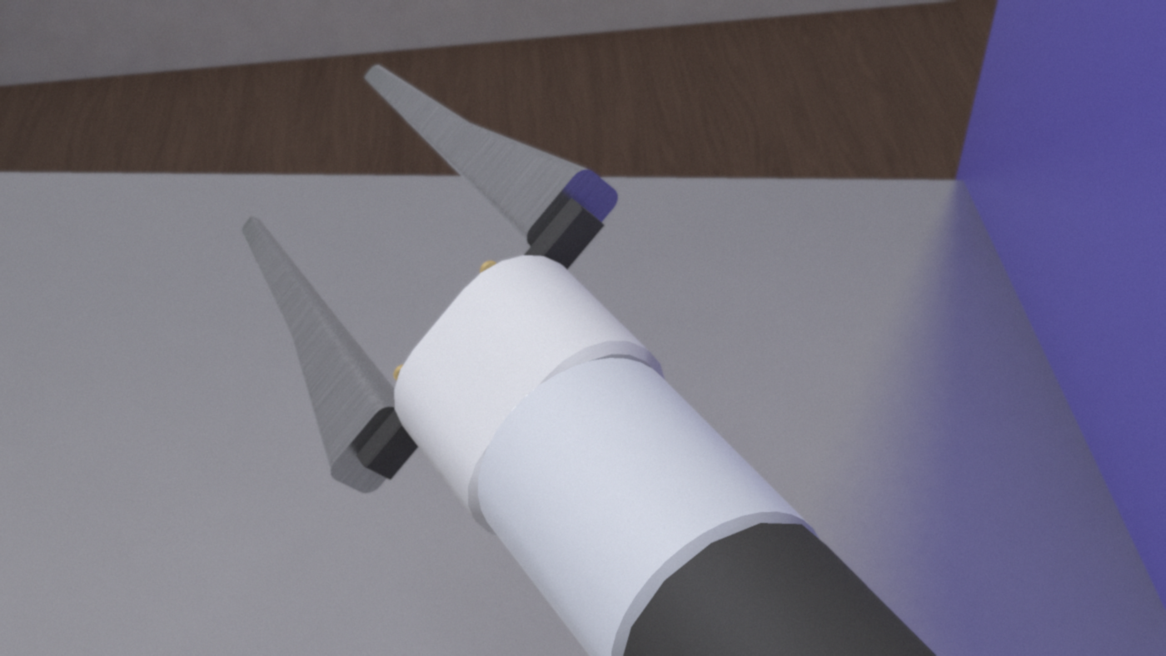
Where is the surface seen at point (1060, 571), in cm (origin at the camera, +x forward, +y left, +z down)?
(72.3, -21.4, 10.9)

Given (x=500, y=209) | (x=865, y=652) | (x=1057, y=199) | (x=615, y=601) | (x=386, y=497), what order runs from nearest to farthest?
(x=865, y=652) → (x=615, y=601) → (x=500, y=209) → (x=386, y=497) → (x=1057, y=199)

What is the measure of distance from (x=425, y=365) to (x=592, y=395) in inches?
2.23

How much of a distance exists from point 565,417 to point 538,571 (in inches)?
1.33

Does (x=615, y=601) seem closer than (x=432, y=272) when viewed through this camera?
Yes

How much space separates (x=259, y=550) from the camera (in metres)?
0.705

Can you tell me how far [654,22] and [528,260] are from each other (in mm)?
2611

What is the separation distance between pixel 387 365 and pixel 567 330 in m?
0.445

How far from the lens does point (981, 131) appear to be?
945mm

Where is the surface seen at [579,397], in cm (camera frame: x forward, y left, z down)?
(35.5, 0.1, 1.5)

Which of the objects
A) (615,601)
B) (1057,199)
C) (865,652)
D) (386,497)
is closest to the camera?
(865,652)

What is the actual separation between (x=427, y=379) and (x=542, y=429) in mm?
49

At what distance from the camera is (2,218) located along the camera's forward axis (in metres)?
0.889

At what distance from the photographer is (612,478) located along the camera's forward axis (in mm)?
336

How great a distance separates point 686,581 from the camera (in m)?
0.314

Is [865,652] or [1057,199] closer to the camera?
[865,652]

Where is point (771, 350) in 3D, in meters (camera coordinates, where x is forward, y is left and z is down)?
(0.836, -0.098, 0.011)

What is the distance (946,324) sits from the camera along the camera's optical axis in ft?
2.829

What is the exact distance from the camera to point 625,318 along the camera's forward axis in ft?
2.790

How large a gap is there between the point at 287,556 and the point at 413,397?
331 mm

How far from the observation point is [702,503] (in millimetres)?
326

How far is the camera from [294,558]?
2.305 ft
